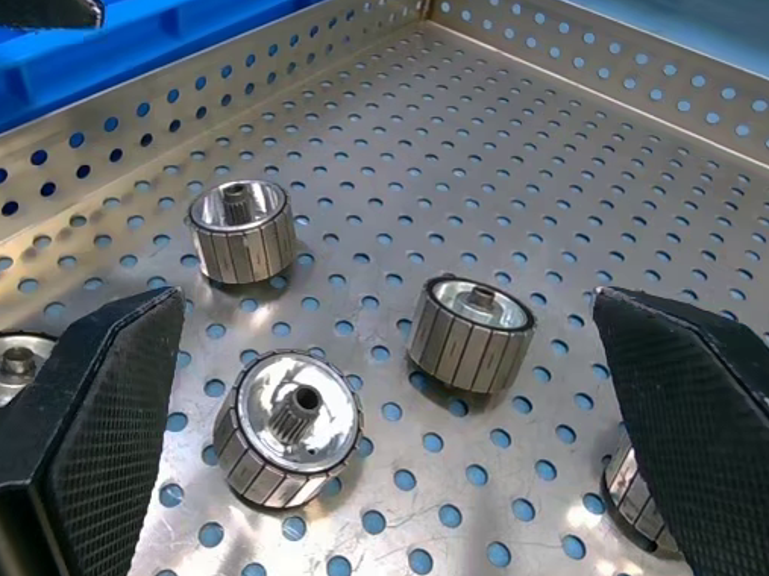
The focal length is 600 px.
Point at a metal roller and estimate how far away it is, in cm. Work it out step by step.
Position in the image: (472, 329)
Edges: (414, 318), (525, 352)
Apparent size = √((525 - 414)² + (352 - 318)²) = 116 px
Real size ≈ 3.4 cm
Distance from the camera = focal length · real size / apparent size = 600 · 3.4 / 116 = 17.6 cm
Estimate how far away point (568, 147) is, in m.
0.306
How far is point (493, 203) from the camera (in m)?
0.263
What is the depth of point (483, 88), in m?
0.338
